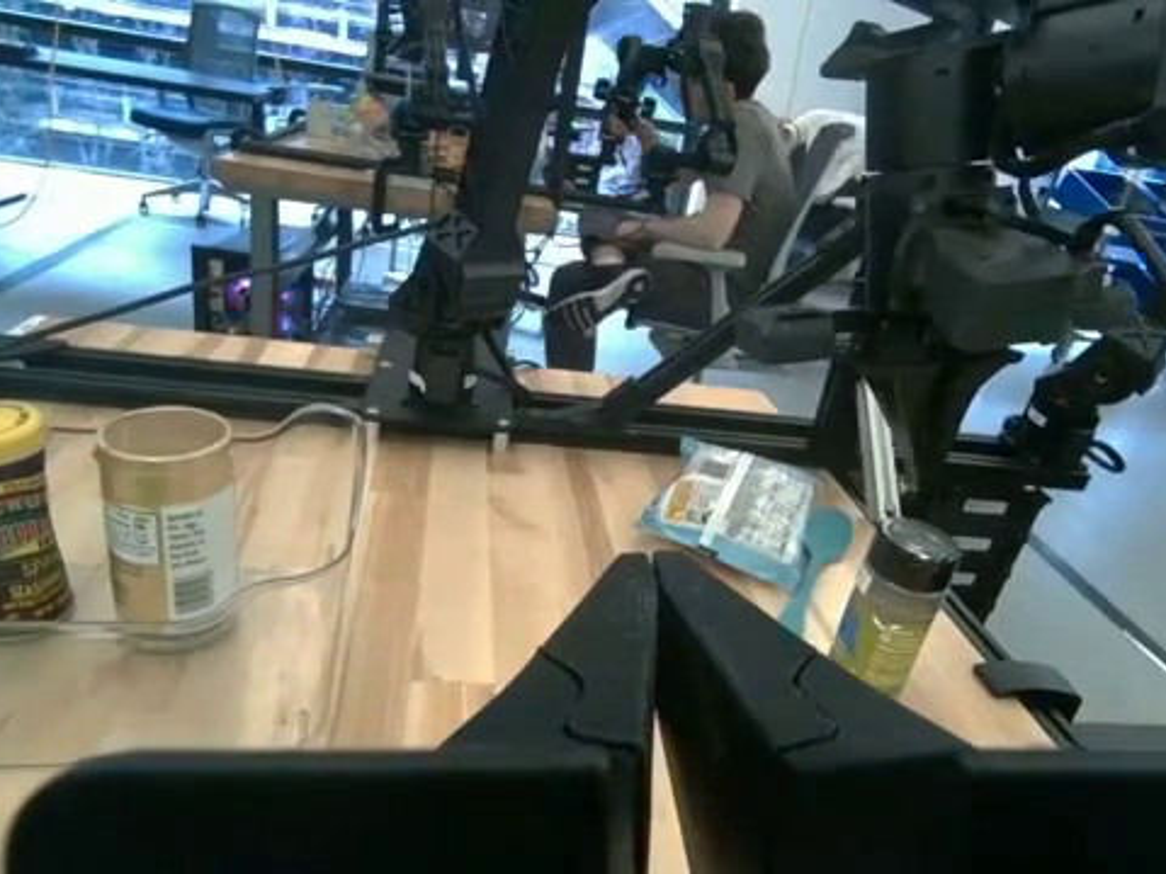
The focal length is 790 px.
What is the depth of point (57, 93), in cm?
370.2
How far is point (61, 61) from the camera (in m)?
3.515
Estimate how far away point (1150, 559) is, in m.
2.487
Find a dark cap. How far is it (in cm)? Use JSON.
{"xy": [914, 554], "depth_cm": 41.1}
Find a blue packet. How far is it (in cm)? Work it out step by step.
Pixel: (732, 511)
Edges: (676, 480), (803, 534)
Size in pixels = √((803 − 676)² + (534 − 480)²) = 138 px
True size ≈ 9.9 cm
Distance = focal length × true size ÷ size in pixels = 790 × 9.9 ÷ 138 = 56.7 cm
